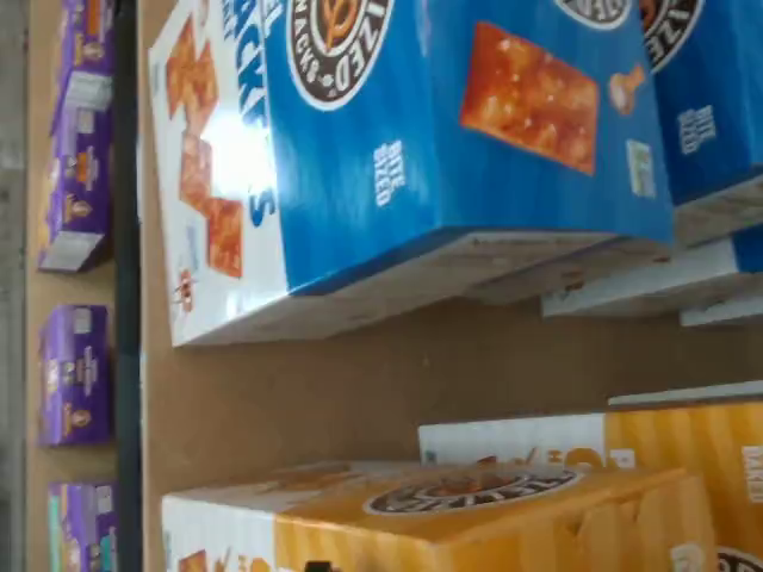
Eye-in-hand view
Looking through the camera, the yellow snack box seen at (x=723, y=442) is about nine inches away.
